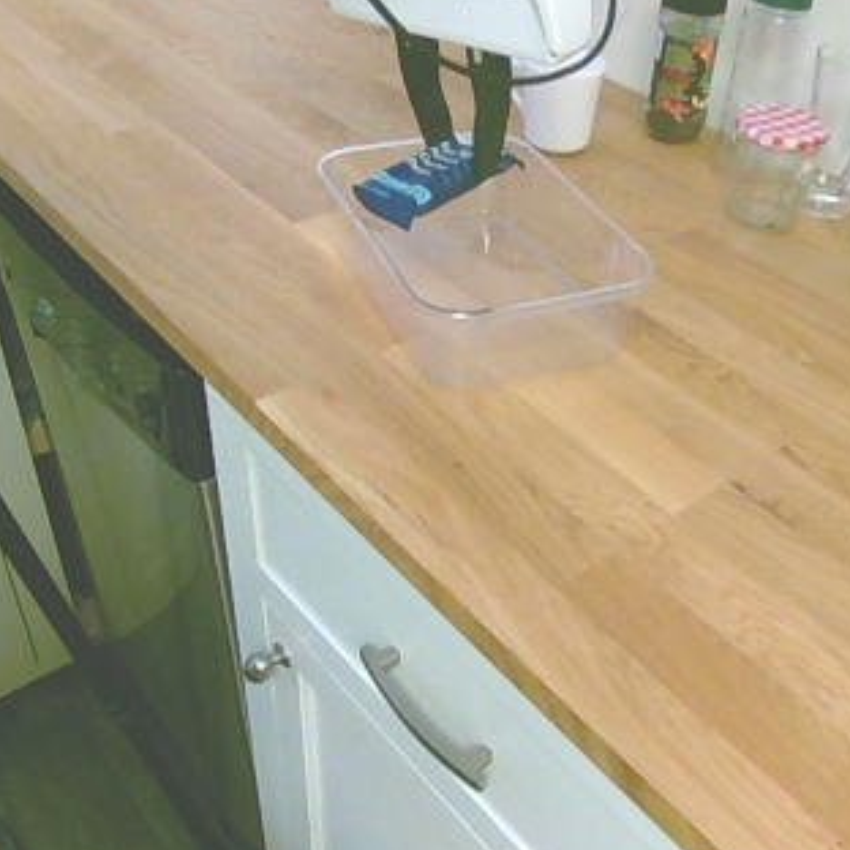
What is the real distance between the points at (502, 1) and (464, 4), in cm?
3.1
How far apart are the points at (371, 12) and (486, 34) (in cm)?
9.8
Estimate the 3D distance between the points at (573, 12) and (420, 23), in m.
0.111
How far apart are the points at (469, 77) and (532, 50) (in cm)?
6.7
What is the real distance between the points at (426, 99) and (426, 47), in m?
0.035
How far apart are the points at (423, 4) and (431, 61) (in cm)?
4.9
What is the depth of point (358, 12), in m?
0.708
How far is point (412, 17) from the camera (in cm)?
68.1
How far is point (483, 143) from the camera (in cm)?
71.3
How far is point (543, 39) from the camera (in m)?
0.626
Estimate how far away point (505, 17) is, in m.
0.636
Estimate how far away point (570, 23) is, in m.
0.627
